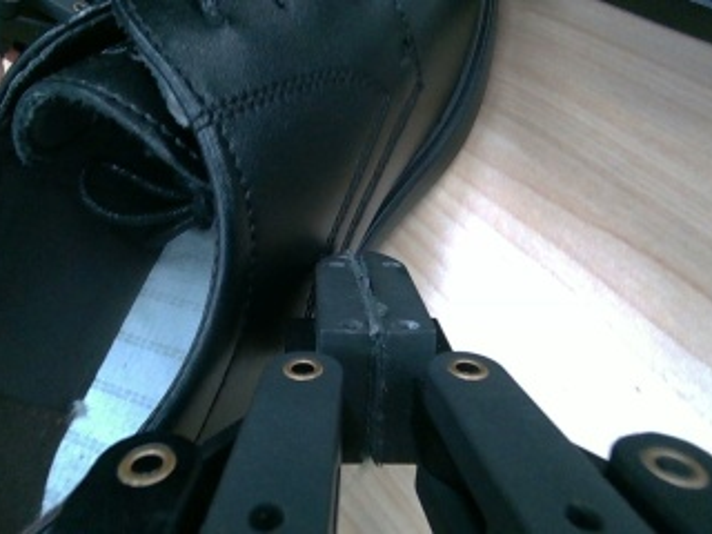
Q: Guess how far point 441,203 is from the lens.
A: About 0.170 metres.
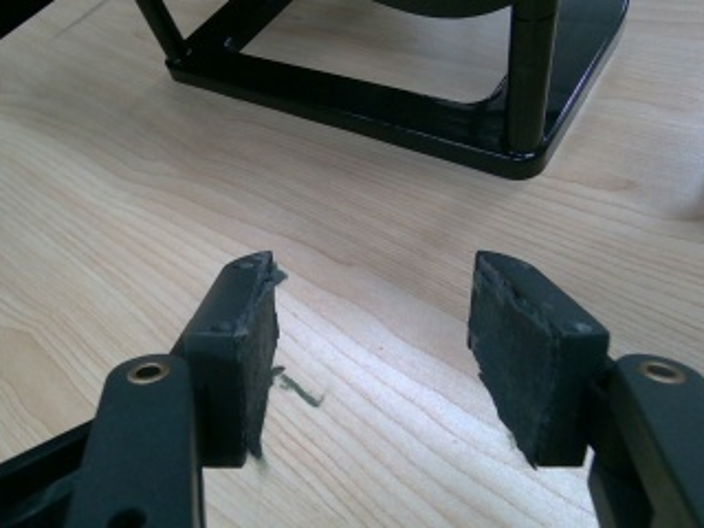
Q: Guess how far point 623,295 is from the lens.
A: About 0.187 metres.
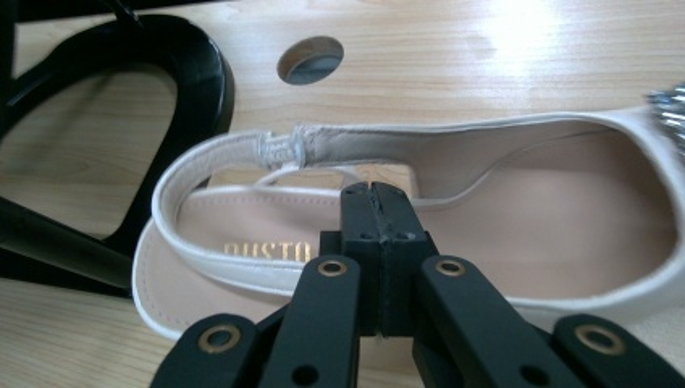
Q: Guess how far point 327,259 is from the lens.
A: About 0.077 metres.
